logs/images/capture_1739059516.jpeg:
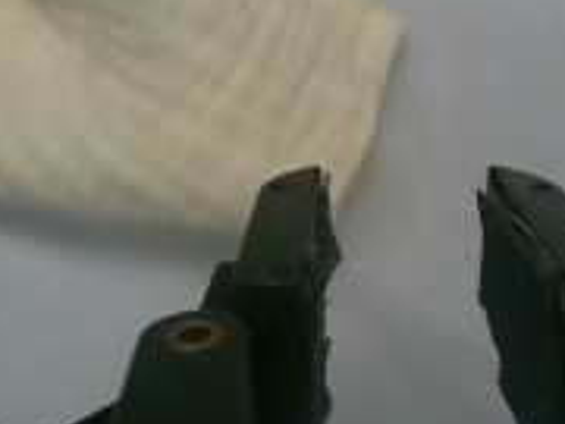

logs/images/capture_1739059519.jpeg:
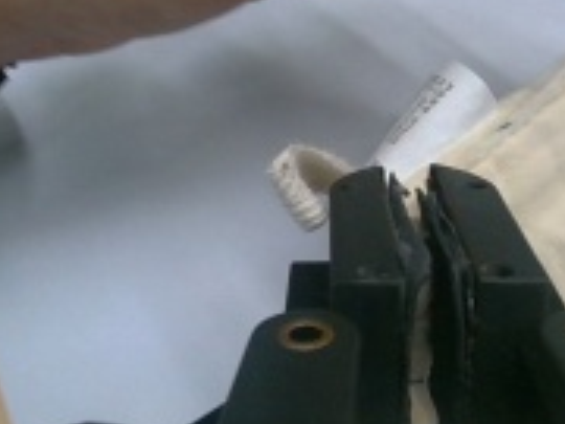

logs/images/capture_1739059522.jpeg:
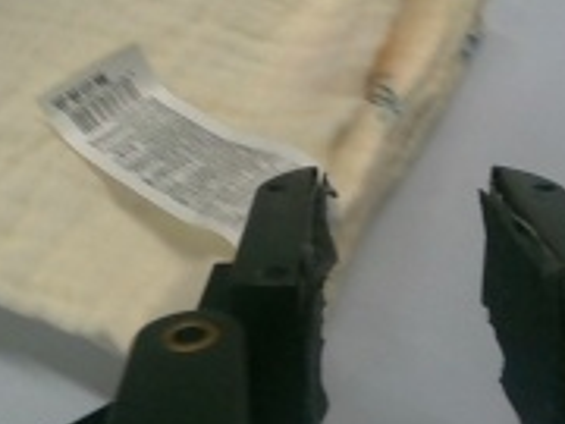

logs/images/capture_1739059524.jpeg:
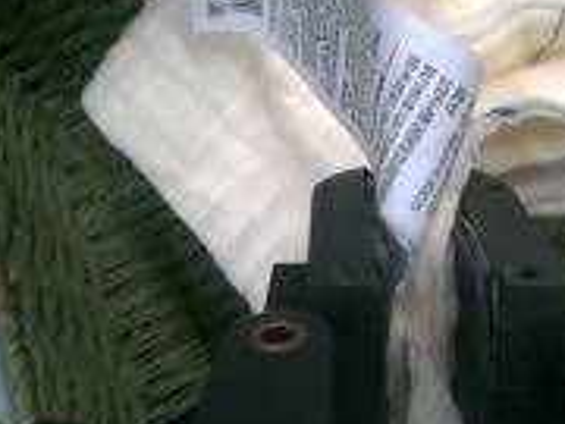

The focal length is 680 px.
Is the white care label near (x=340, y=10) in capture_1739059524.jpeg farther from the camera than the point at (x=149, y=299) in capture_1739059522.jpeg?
No.
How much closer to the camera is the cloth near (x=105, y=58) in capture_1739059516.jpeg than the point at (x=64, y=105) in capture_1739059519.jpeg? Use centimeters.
6.6 cm.
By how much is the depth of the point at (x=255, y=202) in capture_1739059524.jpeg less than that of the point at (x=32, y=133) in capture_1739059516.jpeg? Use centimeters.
2.6 cm.
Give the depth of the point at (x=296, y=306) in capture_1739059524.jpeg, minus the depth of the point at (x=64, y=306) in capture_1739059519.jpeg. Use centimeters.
-11.6 cm.
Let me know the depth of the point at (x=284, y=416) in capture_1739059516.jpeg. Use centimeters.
~7.7 cm.
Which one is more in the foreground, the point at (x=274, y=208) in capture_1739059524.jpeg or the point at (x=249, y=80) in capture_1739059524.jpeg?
The point at (x=274, y=208) in capture_1739059524.jpeg.
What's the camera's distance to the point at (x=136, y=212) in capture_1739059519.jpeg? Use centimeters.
~21.1 cm.
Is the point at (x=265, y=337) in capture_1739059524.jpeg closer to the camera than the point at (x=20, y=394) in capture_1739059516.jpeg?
Yes.
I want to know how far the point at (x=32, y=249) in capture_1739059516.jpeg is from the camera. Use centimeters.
~17.4 cm.
